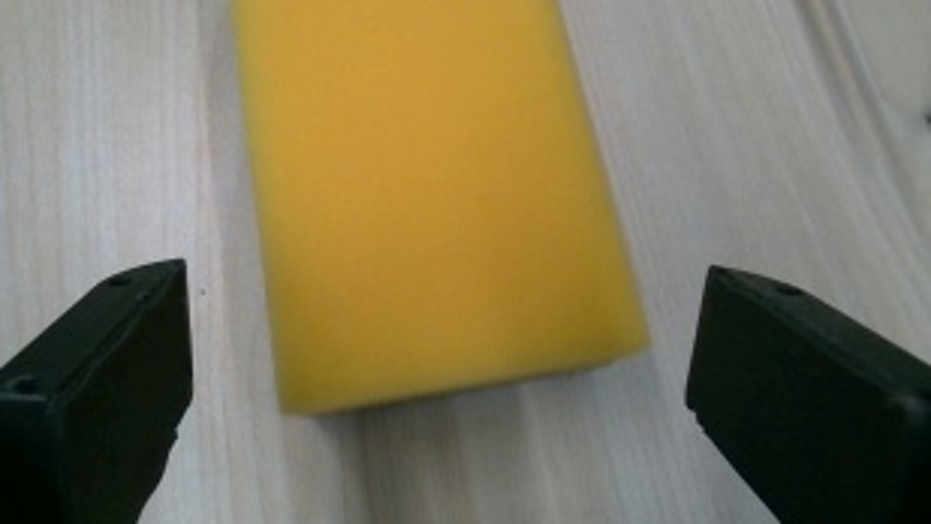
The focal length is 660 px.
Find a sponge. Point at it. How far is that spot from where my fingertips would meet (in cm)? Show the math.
Where the fingertips would meet: pixel (427, 284), depth ≈ 11.2 cm
Sponge: pixel (423, 140), depth ≈ 13.2 cm
Ahead = object depth − fingertip depth = 13.2 − 11.2 = 2.0 cm
Right of the fingertips ≈ 0.1 cm
Down from the fingertips ≈ -2.8 cm
Total distance = √(ahead² + right² + down²) = √(2.0² + 0.1² + (-2.8)²) = 3.4 cm
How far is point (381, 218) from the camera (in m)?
0.13
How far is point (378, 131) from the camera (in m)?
0.13
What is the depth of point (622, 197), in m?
0.16
